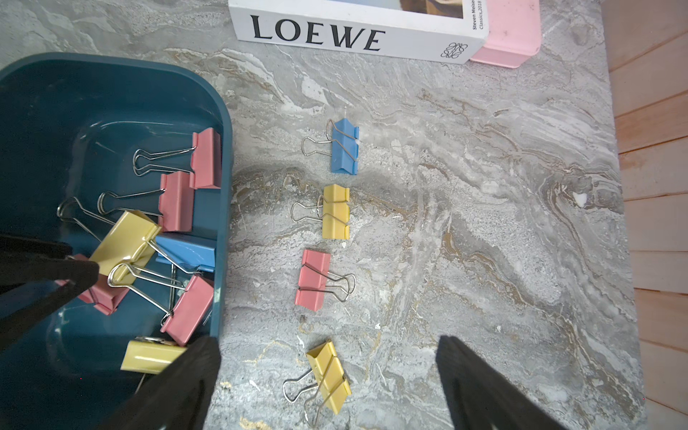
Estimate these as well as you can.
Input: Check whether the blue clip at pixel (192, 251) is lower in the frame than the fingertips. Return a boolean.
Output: false
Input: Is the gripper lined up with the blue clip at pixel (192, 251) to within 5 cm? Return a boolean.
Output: false
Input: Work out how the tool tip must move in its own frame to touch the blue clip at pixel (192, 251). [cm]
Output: left 12.5, down 3.8 and forward 11.4
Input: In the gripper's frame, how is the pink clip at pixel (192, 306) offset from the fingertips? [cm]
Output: left 12.0, down 7.3 and forward 8.8
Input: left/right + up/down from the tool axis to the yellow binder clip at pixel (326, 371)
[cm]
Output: left 0.5 and down 13.5
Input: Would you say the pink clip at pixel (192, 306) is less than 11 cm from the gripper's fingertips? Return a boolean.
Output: false
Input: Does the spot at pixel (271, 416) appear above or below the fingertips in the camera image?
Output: below
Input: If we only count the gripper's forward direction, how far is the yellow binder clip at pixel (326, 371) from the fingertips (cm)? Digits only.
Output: 7.5
